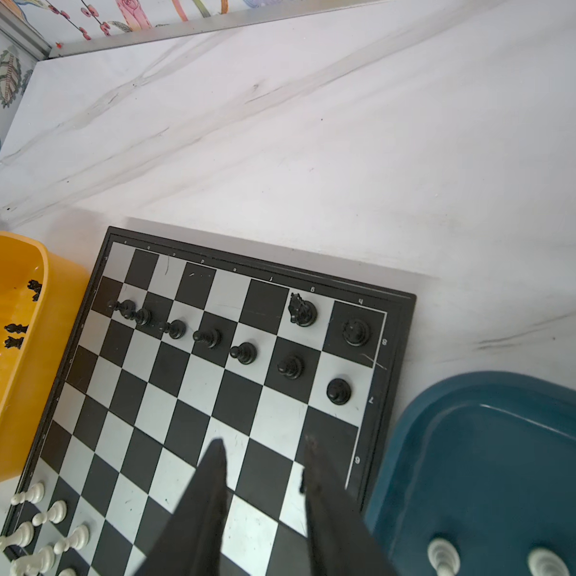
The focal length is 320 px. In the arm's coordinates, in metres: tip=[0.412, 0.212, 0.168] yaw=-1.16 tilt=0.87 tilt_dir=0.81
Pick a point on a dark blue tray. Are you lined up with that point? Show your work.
Dark blue tray: pixel (518, 464)
Going straight down, the gripper lands at: (345, 416)
Gap right in the picture: about 0.092 m
Gap up in the picture: about -0.022 m
Picture right, in the arm's axes = (cos(yaw), sin(yaw)) = (cos(-1.16), sin(-1.16)) = (0.399, -0.917)
Picture up, in the arm's axes = (-sin(yaw), cos(yaw)) = (0.917, 0.399)
Move = gap right * picture right + gap up * picture up = 0.092 * (0.399, -0.917) + (-0.022) * (0.917, 0.399) = (0.017, -0.093) m
Goal = tip + move = (0.412, 0.212) + (0.017, -0.093) = (0.429, 0.119) m
Distance to move = sqrt(0.017^2 + (-0.093)^2) = 0.095 m
Lined up (within 0.02 m)? 0.095 >= 0.02, so no
